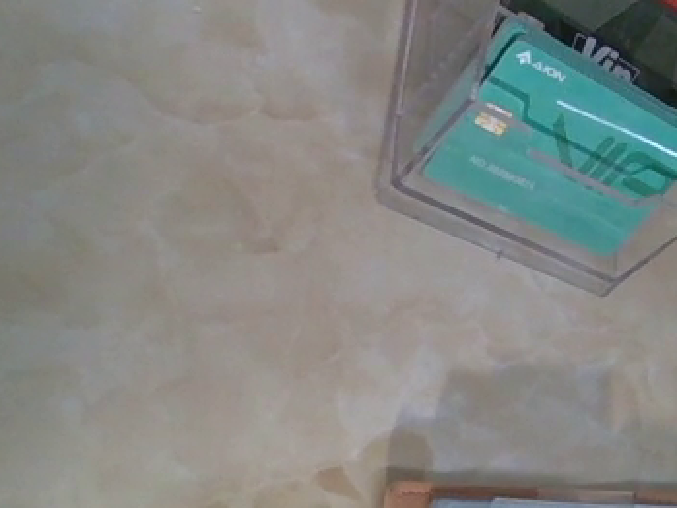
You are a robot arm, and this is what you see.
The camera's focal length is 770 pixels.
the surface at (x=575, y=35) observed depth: 9.9 in
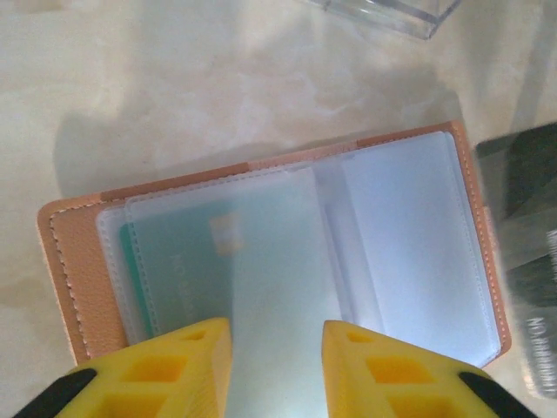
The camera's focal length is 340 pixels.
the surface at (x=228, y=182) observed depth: 3.9 in
